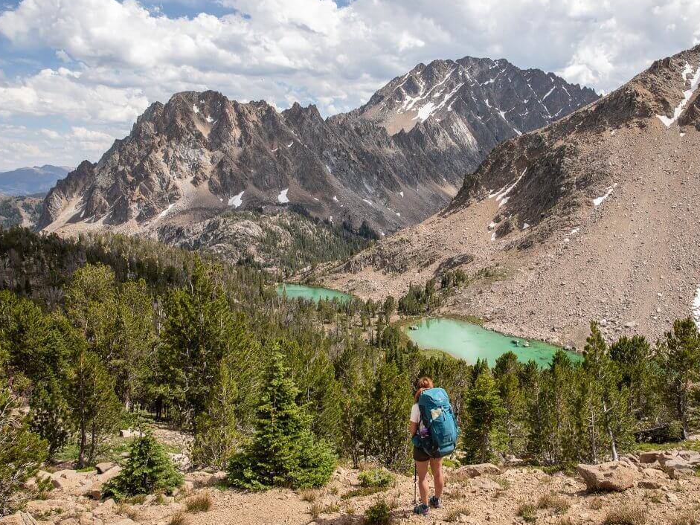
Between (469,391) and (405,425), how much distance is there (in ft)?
24.6

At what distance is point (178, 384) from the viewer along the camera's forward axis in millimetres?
31796

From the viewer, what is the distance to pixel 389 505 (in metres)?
13.4

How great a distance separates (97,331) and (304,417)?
31553 millimetres

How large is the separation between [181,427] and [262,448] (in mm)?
20311

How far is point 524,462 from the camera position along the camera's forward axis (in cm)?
3804

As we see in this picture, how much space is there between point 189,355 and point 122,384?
14523mm

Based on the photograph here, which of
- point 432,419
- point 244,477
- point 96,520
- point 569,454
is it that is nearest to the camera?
point 432,419

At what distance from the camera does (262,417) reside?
18.4 meters

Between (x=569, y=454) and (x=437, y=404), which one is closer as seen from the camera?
(x=437, y=404)

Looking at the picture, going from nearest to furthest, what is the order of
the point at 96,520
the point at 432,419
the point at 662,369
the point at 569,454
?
the point at 432,419, the point at 96,520, the point at 569,454, the point at 662,369

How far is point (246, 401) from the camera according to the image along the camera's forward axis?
33.6 metres

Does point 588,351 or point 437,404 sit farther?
point 588,351

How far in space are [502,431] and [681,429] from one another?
1921cm

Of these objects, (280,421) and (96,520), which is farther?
(280,421)

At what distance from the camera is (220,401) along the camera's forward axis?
2884 cm

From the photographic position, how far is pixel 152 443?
58.5 ft

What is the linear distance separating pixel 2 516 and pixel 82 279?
58156 millimetres

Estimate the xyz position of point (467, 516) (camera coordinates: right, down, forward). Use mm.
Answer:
(3497, 7565, 12403)

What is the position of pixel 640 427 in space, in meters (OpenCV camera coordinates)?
(33.38, 19.04, 47.40)

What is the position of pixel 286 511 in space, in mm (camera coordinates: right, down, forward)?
(-2154, 8412, 14227)

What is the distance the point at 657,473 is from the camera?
50.6ft

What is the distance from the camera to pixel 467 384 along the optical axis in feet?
224
